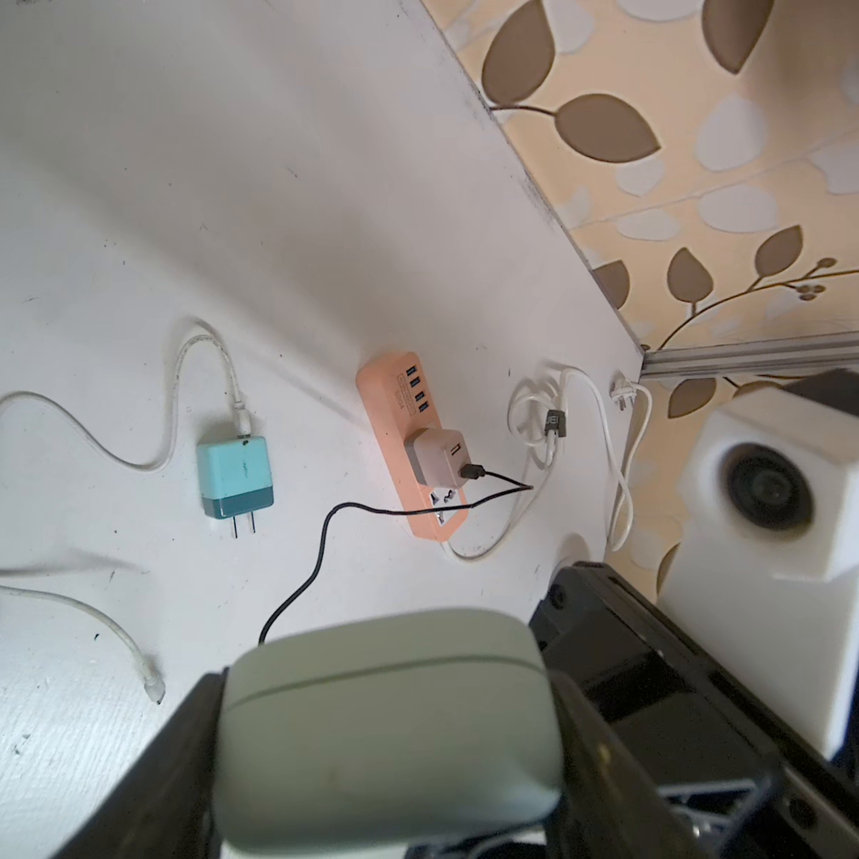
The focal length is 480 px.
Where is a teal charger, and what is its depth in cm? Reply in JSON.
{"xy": [233, 463], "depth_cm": 30.0}
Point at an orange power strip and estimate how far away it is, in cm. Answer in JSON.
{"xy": [395, 391], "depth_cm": 38.5}
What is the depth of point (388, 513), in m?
0.418
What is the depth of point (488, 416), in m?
0.512
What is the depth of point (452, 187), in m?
0.473
